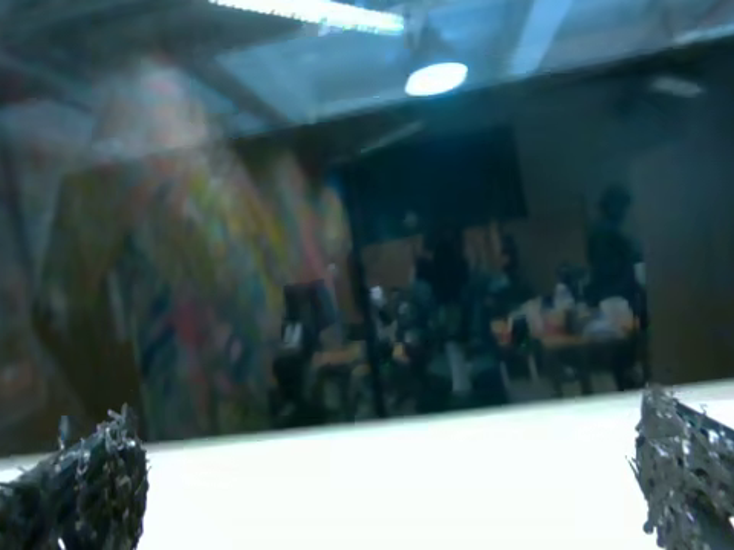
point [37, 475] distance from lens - 7.4 cm.
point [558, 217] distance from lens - 71.3 cm.
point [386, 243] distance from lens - 77.3 cm.
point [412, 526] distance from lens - 55.4 cm.
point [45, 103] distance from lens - 91.8 cm.
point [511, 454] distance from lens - 63.1 cm.
